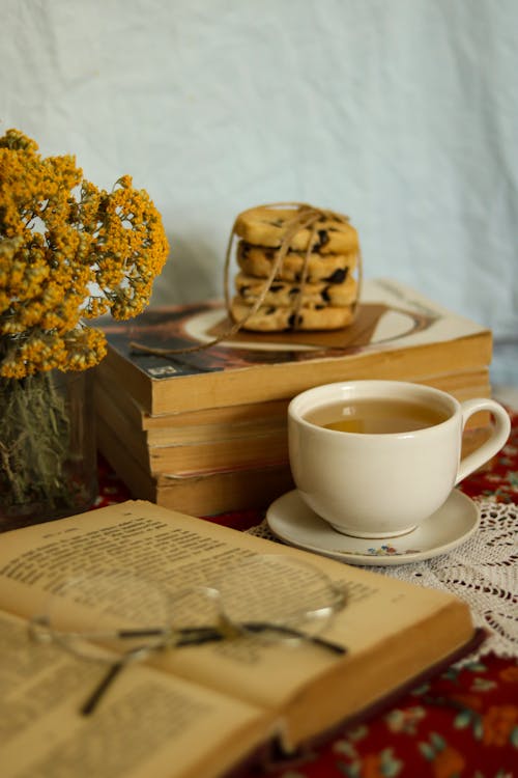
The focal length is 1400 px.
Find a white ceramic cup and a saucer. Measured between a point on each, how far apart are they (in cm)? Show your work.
White ceramic cup: at (383, 460), depth ≈ 70.0 cm
Saucer: at (370, 549), depth ≈ 72.0 cm
Offset in the image plane ≈ 4.7 cm
Depth offset = 72.0 - 70.0 = 2.0 cm
Straight-line distance = √(offset in the image plane² + depth offset²) = √(4.7² + 2.0²) = 5.1 cm
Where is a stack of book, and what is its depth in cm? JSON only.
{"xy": [251, 391], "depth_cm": 78.1}
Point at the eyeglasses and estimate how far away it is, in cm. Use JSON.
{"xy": [188, 613], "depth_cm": 62.0}
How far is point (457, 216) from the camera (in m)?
1.079
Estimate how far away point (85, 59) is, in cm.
90.7
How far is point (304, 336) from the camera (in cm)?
84.0
